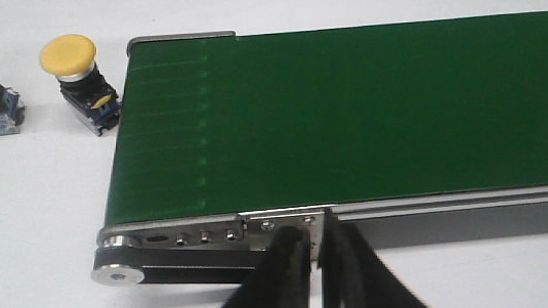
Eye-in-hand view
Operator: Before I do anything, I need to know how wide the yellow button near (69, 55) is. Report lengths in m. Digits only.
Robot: 0.038
